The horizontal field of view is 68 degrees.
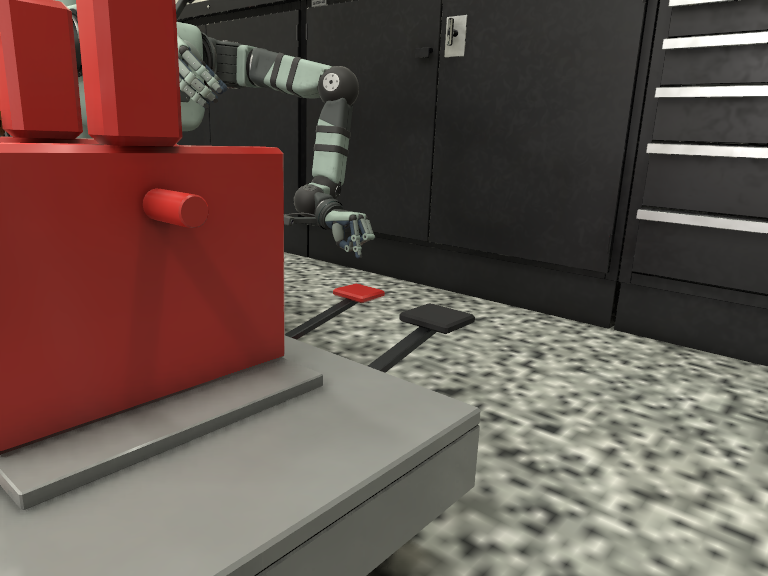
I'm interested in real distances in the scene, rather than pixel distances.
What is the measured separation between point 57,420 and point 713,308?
1.331 m

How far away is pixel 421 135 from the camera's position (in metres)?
1.713

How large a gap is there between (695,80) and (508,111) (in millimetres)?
448

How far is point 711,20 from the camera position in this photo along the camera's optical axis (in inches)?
47.04

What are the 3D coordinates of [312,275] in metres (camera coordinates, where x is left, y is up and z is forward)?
(0.241, 0.042, 1.915)

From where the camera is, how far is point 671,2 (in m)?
1.211

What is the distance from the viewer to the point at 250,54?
129.4cm

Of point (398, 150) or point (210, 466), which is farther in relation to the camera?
point (398, 150)

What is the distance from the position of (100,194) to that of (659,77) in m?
1.258

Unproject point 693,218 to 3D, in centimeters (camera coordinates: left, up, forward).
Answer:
(-68.3, 15.3, 125.5)

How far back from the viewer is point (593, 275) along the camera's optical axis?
1469 millimetres

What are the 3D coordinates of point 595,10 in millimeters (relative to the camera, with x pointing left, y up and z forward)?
(-497, 653, 1337)

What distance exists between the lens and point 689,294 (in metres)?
1.330

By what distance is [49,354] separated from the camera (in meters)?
0.459

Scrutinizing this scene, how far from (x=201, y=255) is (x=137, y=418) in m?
0.161

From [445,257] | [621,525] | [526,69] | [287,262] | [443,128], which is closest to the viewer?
[621,525]

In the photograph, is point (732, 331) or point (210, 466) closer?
point (210, 466)

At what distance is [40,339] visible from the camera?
452mm

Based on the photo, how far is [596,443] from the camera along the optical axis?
2.981 feet

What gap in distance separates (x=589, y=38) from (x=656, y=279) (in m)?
0.599

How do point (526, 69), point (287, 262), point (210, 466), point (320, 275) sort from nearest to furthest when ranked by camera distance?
point (210, 466) → point (526, 69) → point (320, 275) → point (287, 262)

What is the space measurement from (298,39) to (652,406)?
1633 mm

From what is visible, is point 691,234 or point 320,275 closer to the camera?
point 691,234
